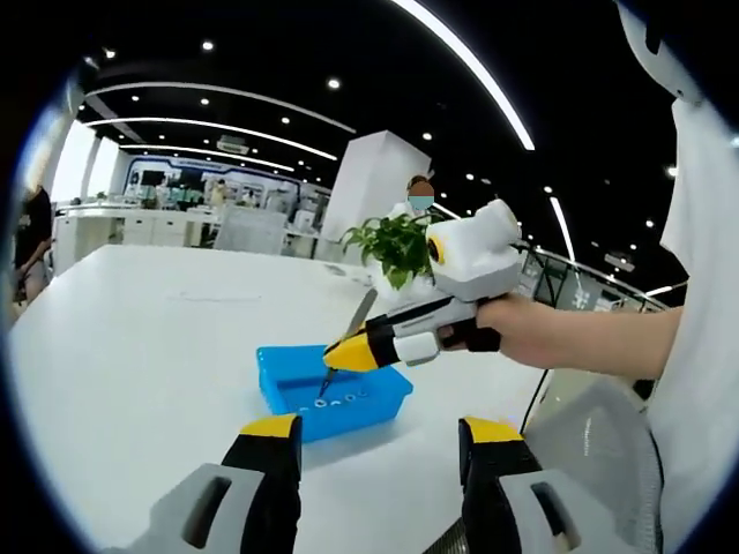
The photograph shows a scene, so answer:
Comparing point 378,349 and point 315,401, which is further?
point 315,401

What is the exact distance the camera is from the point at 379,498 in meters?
0.176

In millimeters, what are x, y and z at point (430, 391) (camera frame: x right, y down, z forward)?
(79, 153, 387)

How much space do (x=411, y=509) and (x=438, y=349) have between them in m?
0.162

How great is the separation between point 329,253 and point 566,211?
391.3 centimetres

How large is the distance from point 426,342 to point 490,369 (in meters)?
0.441

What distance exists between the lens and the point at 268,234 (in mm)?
1507

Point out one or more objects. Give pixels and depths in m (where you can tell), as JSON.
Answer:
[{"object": "container", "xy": [335, 397]}, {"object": "green plant", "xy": [400, 249], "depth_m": 0.748}]

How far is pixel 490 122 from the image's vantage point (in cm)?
199.5

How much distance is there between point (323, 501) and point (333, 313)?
1.570 ft

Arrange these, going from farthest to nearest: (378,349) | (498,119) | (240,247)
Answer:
(498,119)
(240,247)
(378,349)

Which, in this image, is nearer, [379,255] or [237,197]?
[379,255]

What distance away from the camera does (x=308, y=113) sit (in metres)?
2.748

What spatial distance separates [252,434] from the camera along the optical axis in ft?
0.253

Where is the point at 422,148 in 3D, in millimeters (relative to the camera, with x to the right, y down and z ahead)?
(598, -2376, 3216)

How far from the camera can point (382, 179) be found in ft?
9.785

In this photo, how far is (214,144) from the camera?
3.333 metres

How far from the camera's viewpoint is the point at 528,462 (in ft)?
0.203
